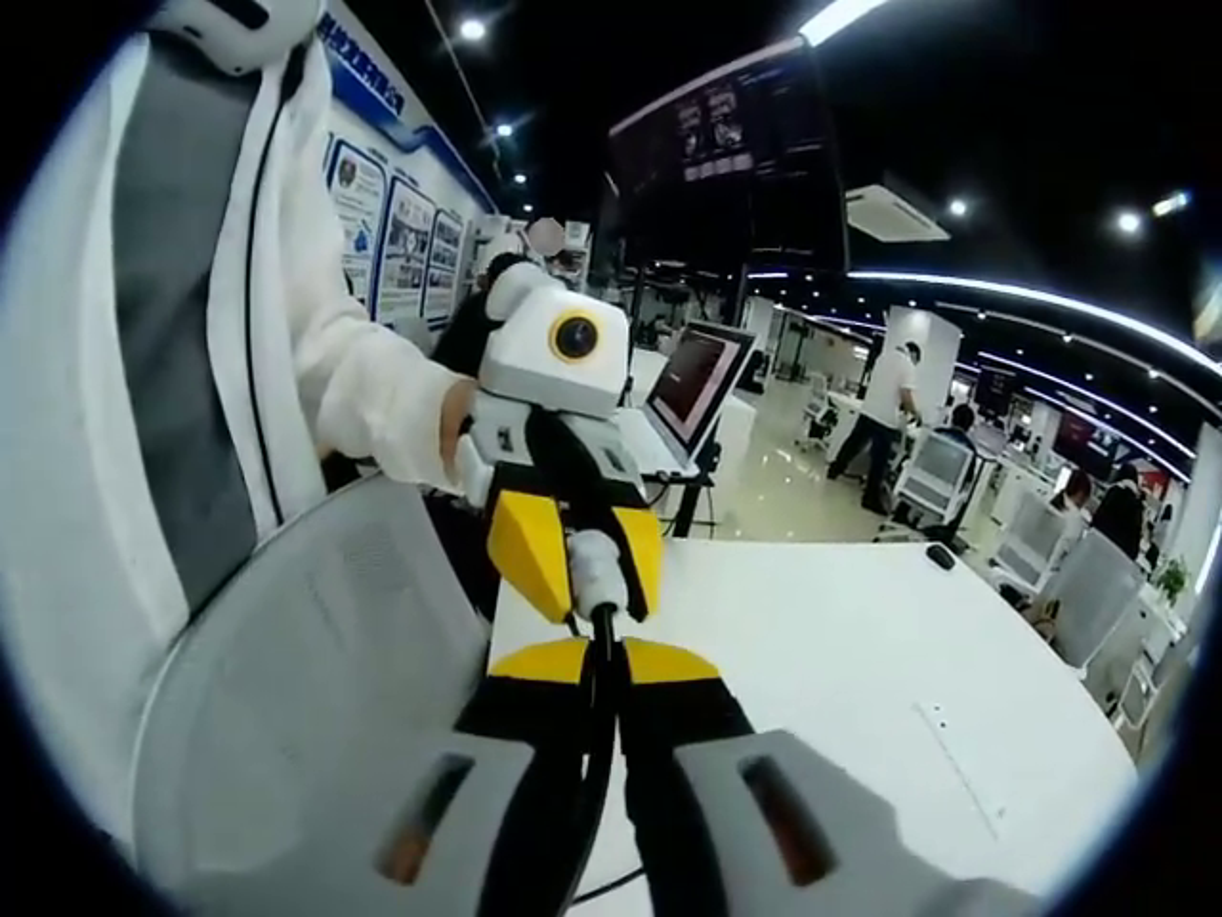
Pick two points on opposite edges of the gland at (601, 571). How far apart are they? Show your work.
Real size ~ 1.7 cm
Opposite edges: (571, 577), (620, 568)
Apparent size = sqrt((620 - 571)**2 + (577 - 568)**2) = 50 px
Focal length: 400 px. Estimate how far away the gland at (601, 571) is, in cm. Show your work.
Depth = focal length * real size / apparent size = 400 * 1.7 / 50 = 13.6 cm
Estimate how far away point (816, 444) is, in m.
4.320
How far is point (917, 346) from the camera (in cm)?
278.6
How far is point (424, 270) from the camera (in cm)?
261.9
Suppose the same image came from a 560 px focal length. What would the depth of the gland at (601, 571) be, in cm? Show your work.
Depth = focal length * real size / apparent size = 560 * 1.7 / 50 = 19.0 cm
